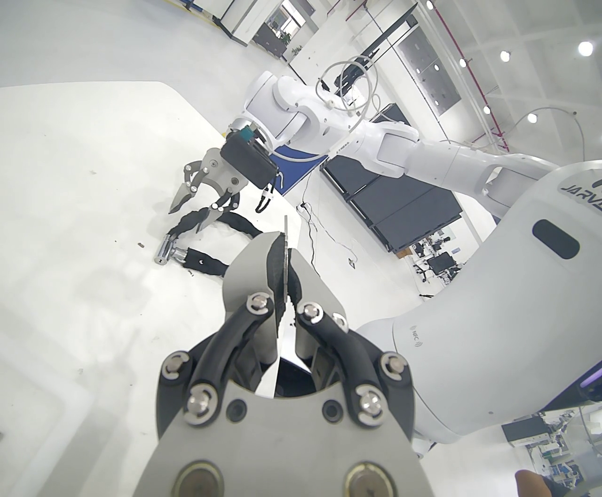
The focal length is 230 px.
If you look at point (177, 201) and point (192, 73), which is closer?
point (177, 201)

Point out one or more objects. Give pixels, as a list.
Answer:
- key (285,240)

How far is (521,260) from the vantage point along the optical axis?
10.78 inches

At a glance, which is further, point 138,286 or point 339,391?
point 138,286

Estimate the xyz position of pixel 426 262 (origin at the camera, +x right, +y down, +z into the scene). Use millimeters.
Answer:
(3103, 214, 4949)

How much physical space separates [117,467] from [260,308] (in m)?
0.249

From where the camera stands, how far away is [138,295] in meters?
0.288

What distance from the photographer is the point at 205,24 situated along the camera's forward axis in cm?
353.2

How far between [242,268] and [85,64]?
208.3 cm

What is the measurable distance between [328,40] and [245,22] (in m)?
2.173

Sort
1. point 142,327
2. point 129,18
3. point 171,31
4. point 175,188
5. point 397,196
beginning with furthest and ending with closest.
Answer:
point 397,196 > point 171,31 > point 129,18 > point 175,188 > point 142,327

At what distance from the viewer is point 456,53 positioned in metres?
4.139

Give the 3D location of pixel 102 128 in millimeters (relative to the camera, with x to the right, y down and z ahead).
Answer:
(-337, -225, 386)

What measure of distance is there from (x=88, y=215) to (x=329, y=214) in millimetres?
3080

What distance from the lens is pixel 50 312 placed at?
0.216 metres

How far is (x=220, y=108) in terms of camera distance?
2.268 m

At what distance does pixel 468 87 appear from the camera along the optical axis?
4409mm

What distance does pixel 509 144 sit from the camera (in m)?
4.827
